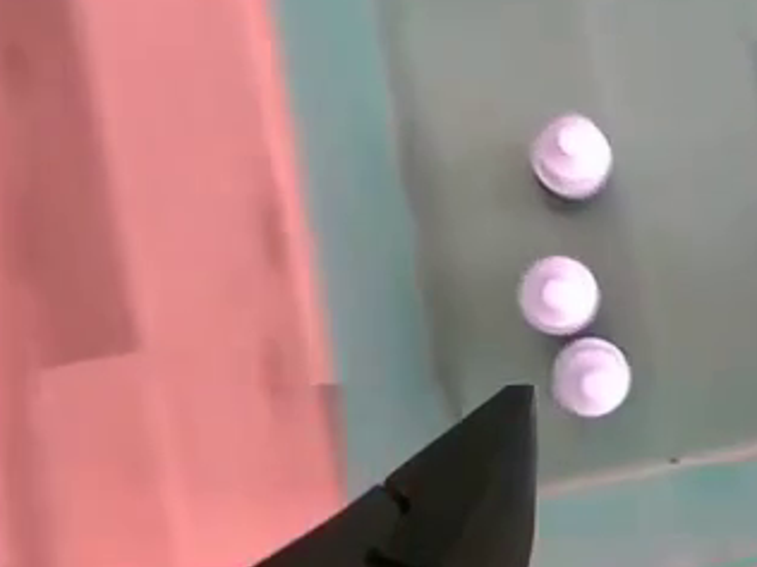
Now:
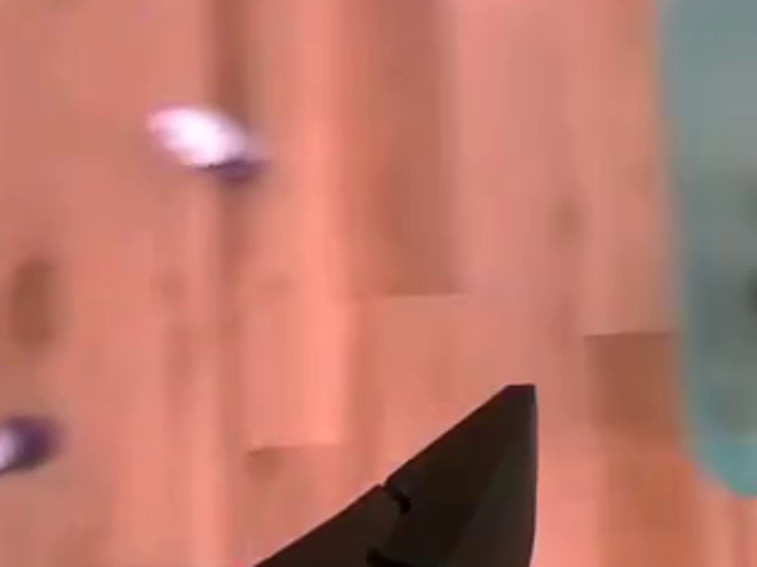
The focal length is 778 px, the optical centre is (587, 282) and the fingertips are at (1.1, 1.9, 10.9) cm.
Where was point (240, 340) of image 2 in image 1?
out of view
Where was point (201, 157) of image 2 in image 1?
out of view
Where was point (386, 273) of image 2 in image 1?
[34, 337]
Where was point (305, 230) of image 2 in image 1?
out of view
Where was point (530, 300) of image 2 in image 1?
[230, 347]
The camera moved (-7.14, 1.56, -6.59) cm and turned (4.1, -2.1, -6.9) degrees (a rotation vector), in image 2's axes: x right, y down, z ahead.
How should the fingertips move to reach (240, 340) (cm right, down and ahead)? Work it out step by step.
In image 1: out of view, so can't triangulate
Estimated depth ≈ 27.4 cm
Right of the camera = (x − centre x) × depth / focal length = (240 − 587) × 27.4 / 778 = -12.2 cm
Down from the camera = (y − centre y) × depth / focal length = (340 − 282) × 27.4 / 778 = 2.0 cm
Offset = (right, down, depth) − fingertips = (-12.2, 2.0, 27.4) − (1.1, 1.9, 10.9) = (-13.3, 0.1, 16.5) cm
Between the fingers? no
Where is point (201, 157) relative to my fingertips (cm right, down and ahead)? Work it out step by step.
In image 1: out of view, so can't triangulate
Estimated depth ≈ 25.0 cm
Right of the camera = (x − centre x) × depth / focal length = (201 − 587) × 25.0 / 778 = -12.4 cm
Down from the camera = (y − centre y) × depth / focal length = (157 − 282) × 25.0 / 778 = -4.0 cm
Offset = (right, down, depth) − fingertips = (-12.4, -4.0, 25.0) − (1.1, 1.9, 10.9) = (-13.5, -5.9, 14.1) cm
Between the fingers? no
